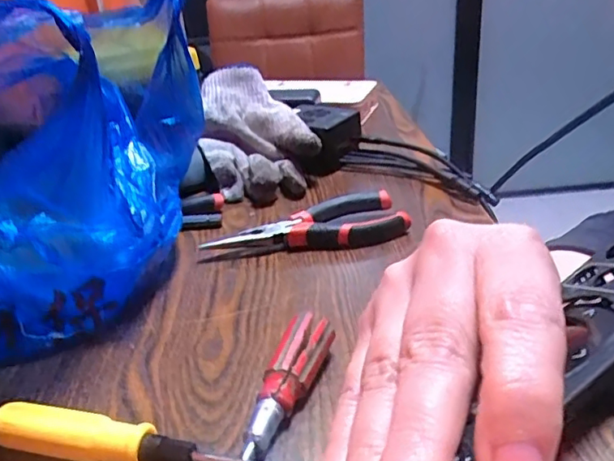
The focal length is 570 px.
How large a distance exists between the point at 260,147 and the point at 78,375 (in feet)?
0.997

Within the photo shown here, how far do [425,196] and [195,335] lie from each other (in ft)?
0.839

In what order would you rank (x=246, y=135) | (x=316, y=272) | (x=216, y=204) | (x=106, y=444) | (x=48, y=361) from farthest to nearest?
(x=246, y=135) > (x=216, y=204) > (x=316, y=272) > (x=48, y=361) > (x=106, y=444)

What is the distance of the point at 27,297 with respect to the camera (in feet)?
1.132

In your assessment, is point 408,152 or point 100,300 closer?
point 100,300

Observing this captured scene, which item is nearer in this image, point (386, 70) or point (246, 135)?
point (246, 135)

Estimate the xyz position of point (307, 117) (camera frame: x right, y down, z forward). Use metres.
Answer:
(0.000, -0.118, 0.591)

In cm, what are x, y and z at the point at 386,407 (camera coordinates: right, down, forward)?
(1.9, 4.3, 13.7)

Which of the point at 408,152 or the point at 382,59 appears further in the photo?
the point at 382,59

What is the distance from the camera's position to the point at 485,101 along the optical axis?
1855mm

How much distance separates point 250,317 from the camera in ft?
1.191

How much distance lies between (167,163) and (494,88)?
1642mm

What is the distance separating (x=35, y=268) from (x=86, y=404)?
0.094 metres

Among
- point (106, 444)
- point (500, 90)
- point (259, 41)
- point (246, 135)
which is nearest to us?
point (106, 444)

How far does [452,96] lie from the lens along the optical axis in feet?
5.792

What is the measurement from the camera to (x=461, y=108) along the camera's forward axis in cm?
183.4

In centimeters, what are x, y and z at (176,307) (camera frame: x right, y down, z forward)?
(-8.6, 5.1, 37.6)

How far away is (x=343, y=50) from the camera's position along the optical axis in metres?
1.377

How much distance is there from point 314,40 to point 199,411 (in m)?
1.110

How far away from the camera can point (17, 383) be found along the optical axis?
1.043ft

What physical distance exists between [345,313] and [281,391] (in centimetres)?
9.2

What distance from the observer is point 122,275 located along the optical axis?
0.355 meters
